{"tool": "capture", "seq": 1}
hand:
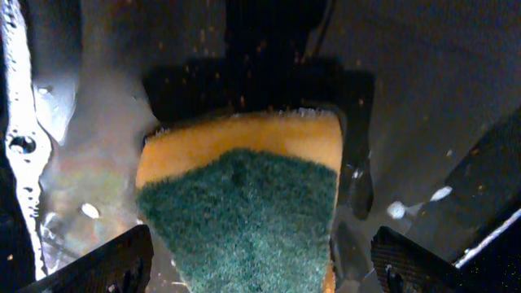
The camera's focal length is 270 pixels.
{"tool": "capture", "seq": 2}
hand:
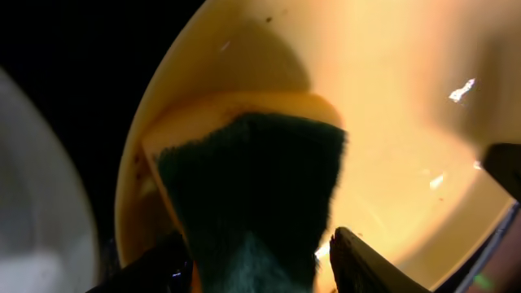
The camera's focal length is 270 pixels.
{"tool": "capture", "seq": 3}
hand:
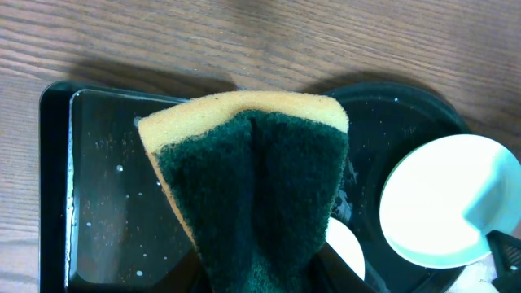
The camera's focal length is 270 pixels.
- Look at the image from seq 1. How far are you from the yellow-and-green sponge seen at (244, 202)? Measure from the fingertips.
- 26 mm
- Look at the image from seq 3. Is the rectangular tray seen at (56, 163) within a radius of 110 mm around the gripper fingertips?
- nope
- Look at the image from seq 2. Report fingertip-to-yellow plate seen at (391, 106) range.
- 77 mm
